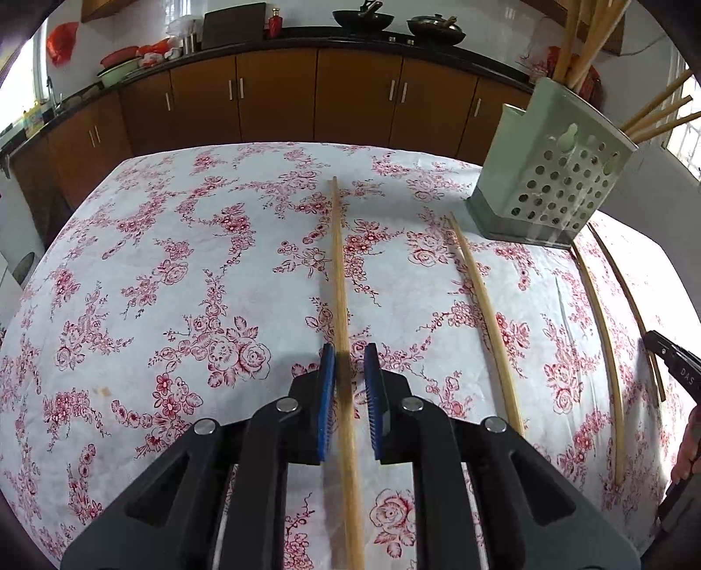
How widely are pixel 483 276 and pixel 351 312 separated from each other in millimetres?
100

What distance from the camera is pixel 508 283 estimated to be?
6.86 inches

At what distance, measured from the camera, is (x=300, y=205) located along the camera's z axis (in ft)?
0.67

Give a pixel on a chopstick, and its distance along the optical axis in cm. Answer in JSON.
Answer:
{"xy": [340, 285], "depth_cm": 15.8}

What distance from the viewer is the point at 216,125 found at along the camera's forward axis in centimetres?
108.3

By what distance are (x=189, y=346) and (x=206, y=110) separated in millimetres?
1414

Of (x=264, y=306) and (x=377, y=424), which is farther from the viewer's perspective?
(x=264, y=306)

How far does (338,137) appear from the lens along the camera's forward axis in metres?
1.20

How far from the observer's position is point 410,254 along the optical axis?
7.13 inches

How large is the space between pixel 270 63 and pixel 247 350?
129.4 centimetres

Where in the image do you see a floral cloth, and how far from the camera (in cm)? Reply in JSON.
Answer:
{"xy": [175, 263], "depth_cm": 15.6}

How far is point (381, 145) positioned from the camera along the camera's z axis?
124.1 cm

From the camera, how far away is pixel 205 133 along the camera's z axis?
1.11 meters

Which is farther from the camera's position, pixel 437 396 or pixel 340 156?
pixel 340 156

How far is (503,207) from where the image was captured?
0.601 ft

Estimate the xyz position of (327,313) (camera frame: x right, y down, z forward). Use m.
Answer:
(-0.012, 0.015, 0.146)

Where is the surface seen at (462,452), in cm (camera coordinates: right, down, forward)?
(3.5, 5.2, 6.7)

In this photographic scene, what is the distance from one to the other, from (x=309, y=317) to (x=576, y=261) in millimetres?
271

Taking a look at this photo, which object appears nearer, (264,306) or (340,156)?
(264,306)
